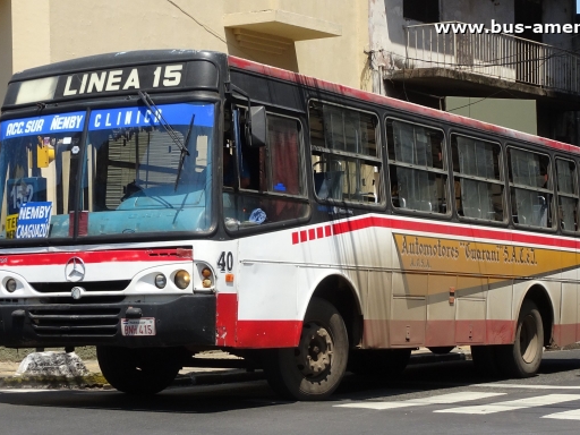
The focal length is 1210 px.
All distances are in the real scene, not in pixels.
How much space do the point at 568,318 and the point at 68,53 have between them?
7747 millimetres

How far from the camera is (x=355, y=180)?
11543 mm

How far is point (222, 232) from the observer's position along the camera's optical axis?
9448 mm

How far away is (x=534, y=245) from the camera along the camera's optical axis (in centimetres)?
1483

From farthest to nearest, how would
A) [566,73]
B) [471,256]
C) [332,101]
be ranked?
[566,73] > [471,256] > [332,101]

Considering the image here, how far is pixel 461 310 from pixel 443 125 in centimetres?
204

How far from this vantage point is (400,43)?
2435 centimetres

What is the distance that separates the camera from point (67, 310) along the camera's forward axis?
9.70 meters

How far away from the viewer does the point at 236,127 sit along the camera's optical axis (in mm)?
9733

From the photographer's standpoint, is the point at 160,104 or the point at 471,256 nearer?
the point at 160,104

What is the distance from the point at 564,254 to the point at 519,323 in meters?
1.45

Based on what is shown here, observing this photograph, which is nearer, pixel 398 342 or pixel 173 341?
pixel 173 341

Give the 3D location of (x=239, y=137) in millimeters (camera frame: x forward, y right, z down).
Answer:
(9773, -409, -647)

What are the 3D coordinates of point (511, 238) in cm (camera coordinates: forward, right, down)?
(1432, 261, 25)

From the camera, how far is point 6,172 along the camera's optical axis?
10.3 meters

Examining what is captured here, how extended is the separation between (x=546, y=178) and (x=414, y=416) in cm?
646

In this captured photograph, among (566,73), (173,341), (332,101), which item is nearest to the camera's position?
(173,341)

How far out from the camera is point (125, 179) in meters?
9.63

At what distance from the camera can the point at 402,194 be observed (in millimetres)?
12327

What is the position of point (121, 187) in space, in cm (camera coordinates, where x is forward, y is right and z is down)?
(967, -135, -24)

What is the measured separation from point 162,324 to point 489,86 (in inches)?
672

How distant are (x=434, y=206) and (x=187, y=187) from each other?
4.14 meters

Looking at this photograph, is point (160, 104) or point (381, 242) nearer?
point (160, 104)
